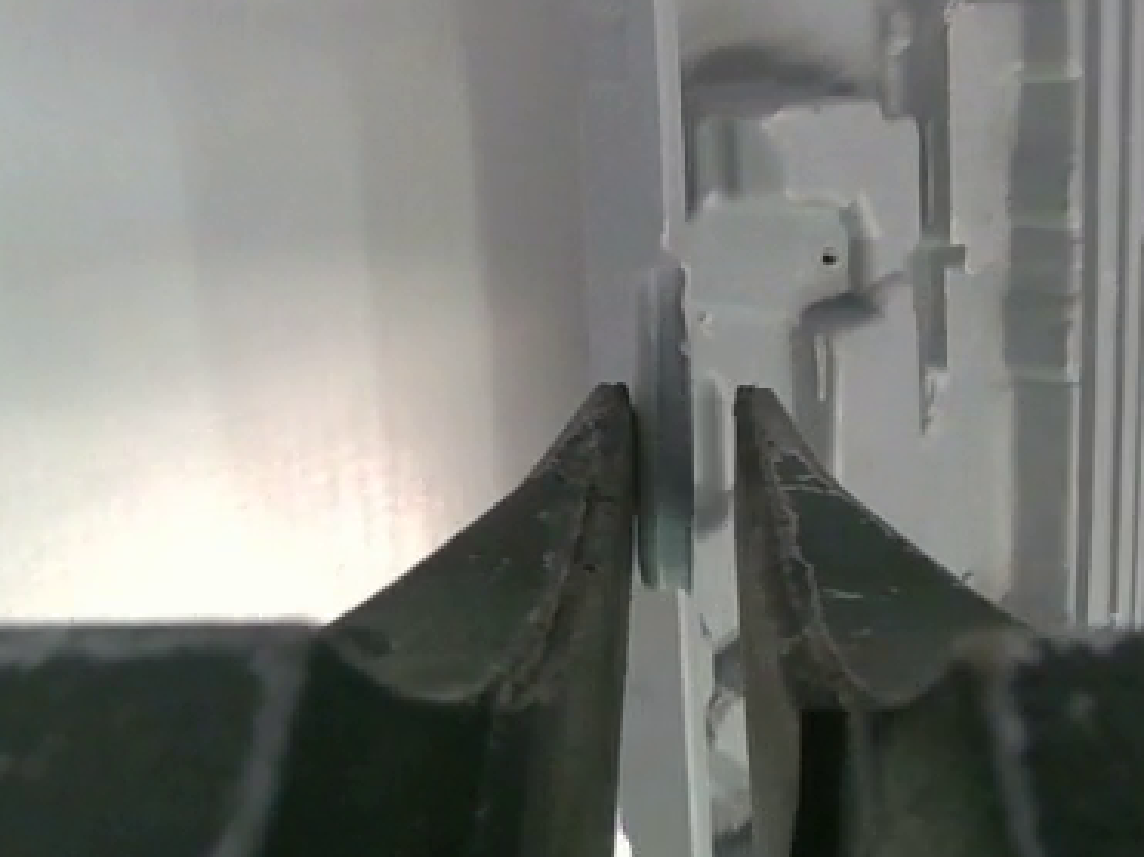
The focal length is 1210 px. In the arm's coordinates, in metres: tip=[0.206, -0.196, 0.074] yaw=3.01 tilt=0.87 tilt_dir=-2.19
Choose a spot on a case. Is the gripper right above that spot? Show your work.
Case: at (1022, 75)
Where the gripper would land: (494, 333)
Gap right in the picture ≈ 0.098 m
Gap up in the picture ≈ 0.044 m
Picture right, in the arm's axes = (cos(yaw), sin(yaw)) = (cos(3.01), sin(3.01)) = (-0.991, 0.131)
Picture up, in the arm's axes = (-sin(yaw), cos(yaw)) = (-0.131, -0.991)
Move = gap right * picture right + gap up * picture up = 0.098 * (-0.991, 0.131) + 0.044 * (-0.131, -0.991) = (-0.103, -0.031) m
Target = tip + move = (0.206, -0.196) + (-0.103, -0.031) = (0.103, -0.227) m
Distance to move = sqrt((-0.103)^2 + (-0.031)^2) = 0.108 m
Lined up (within 0.02 m)? 0.108 >= 0.02, so no
